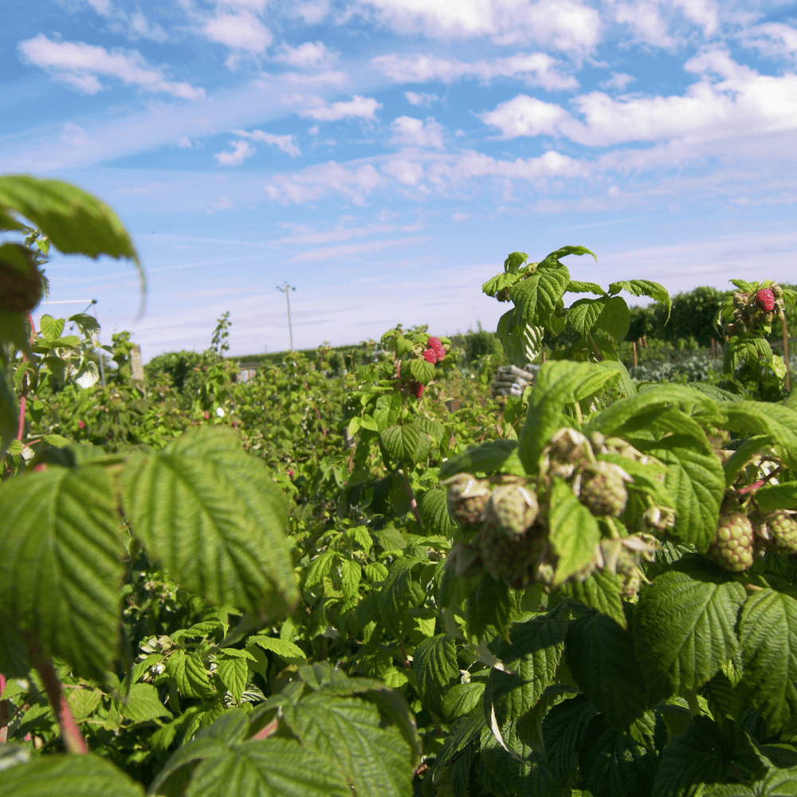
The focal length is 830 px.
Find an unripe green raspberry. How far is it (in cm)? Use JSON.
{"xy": [733, 543], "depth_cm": 27.2}
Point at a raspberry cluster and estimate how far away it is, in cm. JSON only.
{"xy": [527, 511], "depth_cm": 22.7}
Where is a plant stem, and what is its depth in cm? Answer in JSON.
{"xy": [56, 698], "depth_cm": 21.8}
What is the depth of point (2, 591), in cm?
18.9
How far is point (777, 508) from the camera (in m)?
0.278
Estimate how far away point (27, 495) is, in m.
0.197
